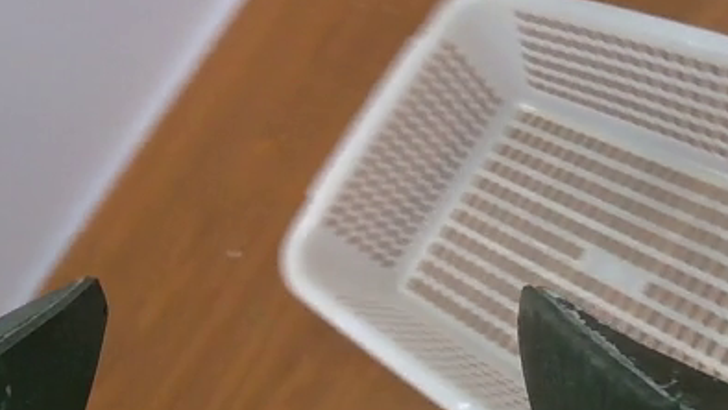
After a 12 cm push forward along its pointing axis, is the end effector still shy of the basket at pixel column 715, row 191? Yes.
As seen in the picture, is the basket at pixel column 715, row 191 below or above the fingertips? Above.
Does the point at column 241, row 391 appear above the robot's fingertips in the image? No.
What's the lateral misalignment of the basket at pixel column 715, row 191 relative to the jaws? Right: 26.0 cm.
